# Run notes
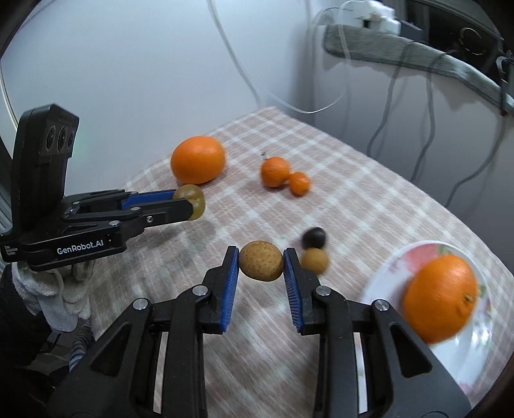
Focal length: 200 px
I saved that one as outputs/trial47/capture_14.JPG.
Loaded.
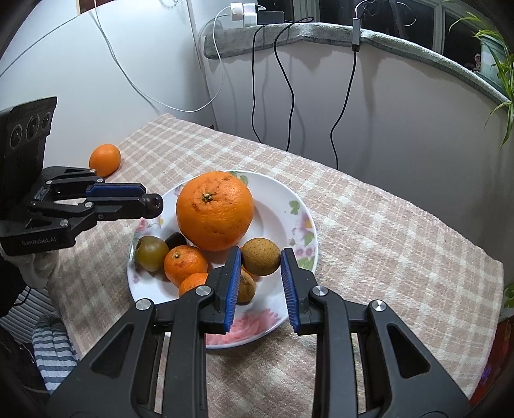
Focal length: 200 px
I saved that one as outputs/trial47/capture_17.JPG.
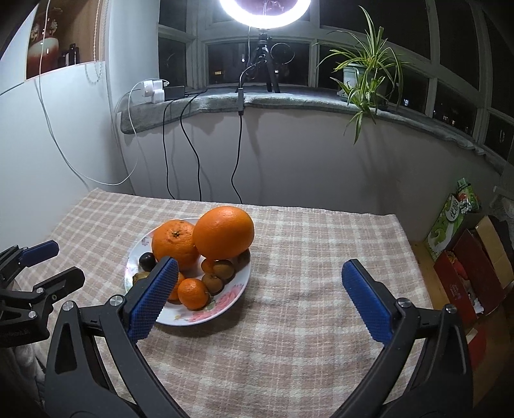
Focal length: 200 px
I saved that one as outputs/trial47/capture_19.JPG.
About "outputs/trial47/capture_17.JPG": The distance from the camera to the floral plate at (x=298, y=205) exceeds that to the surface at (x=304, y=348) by 0.055 m.
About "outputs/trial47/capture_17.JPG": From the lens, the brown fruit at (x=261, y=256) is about 0.117 m away.
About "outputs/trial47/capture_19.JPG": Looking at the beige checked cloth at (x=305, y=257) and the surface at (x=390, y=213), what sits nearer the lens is the beige checked cloth at (x=305, y=257).
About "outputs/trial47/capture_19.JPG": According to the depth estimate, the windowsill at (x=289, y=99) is 0.415 m from the camera.
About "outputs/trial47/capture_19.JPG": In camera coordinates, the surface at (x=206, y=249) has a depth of 0.217 m.
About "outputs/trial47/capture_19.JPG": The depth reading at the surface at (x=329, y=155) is 0.481 m.
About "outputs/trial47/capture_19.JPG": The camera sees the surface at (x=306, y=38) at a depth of 0.814 m.
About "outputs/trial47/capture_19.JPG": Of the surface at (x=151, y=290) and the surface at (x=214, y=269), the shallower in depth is the surface at (x=151, y=290).
